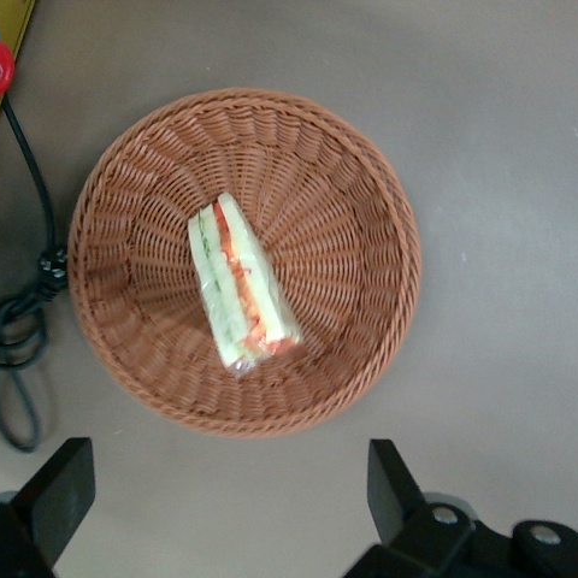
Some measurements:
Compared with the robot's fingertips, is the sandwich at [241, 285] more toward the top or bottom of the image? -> Top.
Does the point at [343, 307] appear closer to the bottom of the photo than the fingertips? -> No.
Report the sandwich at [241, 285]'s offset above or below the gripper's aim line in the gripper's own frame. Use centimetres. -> up: 2.8
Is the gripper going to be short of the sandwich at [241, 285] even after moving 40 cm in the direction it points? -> No.
